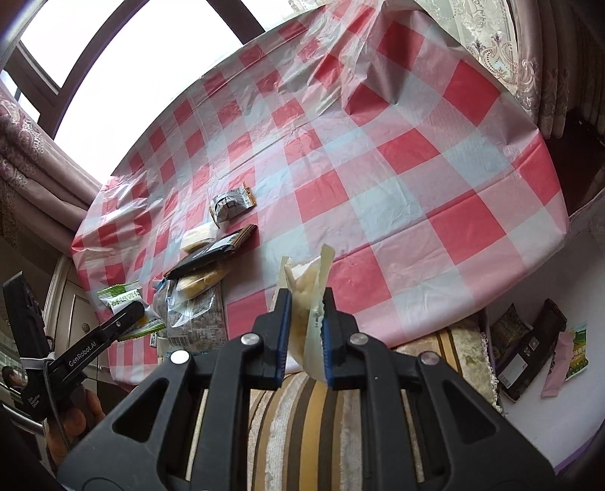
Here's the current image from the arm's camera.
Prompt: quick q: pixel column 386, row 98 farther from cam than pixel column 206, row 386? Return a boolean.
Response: True

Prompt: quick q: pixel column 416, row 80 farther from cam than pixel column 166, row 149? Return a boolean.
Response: False

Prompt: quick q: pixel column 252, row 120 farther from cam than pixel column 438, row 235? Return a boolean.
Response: True

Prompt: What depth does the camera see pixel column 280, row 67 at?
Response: 401 millimeters, roughly.

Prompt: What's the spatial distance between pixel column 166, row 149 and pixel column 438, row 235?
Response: approx 632 millimeters

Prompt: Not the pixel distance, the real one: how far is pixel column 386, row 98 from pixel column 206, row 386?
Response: Roughly 340 millimeters.

